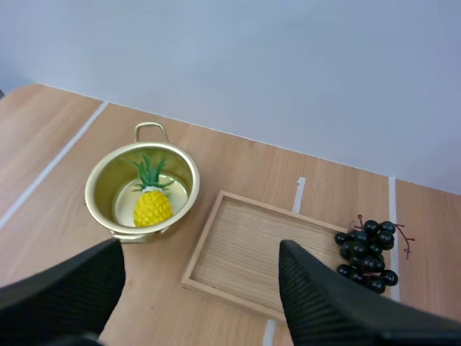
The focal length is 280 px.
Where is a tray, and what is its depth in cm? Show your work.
Pixel: (233, 267)
Endpoints: (247, 309), (284, 211)
Apparent span = √((284 - 247)² + (309 - 211)²) = 105 px
Physical span ≈ 15.8 cm
Depth = focal length · physical span / apparent span = 280 · 15.8 / 105 = 42.1 cm
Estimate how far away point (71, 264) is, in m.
0.085
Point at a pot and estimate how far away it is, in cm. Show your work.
Pixel: (111, 198)
Endpoints: (103, 225), (182, 149)
Apparent span = √((182 - 103)² + (225 - 149)²) = 110 px
Physical span ≈ 16.1 cm
Depth = focal length · physical span / apparent span = 280 · 16.1 / 110 = 41.0 cm
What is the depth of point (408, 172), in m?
0.506
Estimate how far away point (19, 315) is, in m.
0.062
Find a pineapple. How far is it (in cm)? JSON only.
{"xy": [153, 209], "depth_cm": 40.5}
